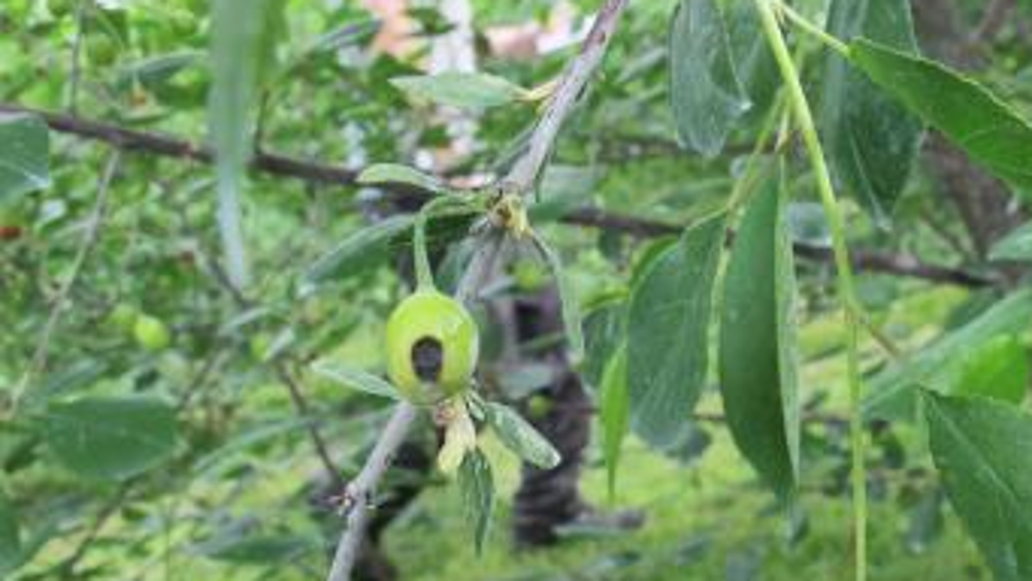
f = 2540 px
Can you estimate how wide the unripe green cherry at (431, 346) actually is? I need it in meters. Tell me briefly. Around 0.010 m, I'd say.
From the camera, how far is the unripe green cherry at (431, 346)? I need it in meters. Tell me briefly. About 0.283 m.
